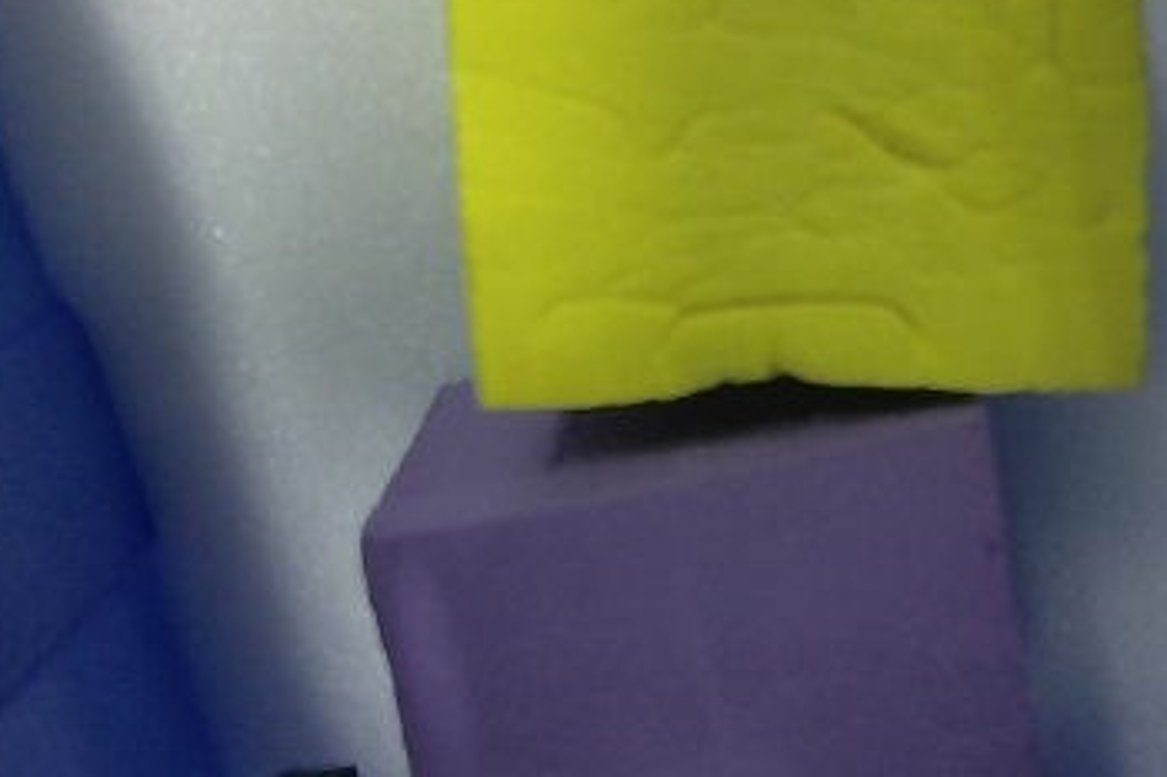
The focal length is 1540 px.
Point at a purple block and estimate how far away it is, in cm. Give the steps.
Pixel: (715, 728)
Endpoints: (407, 748), (1029, 670)
Size in pixels = √((1029 − 407)² + (748 − 670)²) = 627 px
Real size ≈ 5.6 cm
Depth = focal length × real size / size in pixels = 1540 × 5.6 / 627 = 13.8 cm
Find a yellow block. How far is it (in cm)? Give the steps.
Pixel: (798, 61)
Endpoints: (451, 72), (1144, 56)
Size in pixels = √((1144 − 451)² + (72 − 56)²) = 693 px
Real size ≈ 6.0 cm
Depth = focal length × real size / size in pixels = 1540 × 6.0 / 693 = 13.3 cm
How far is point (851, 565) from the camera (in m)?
0.136
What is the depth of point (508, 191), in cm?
13.2
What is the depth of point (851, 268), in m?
0.134
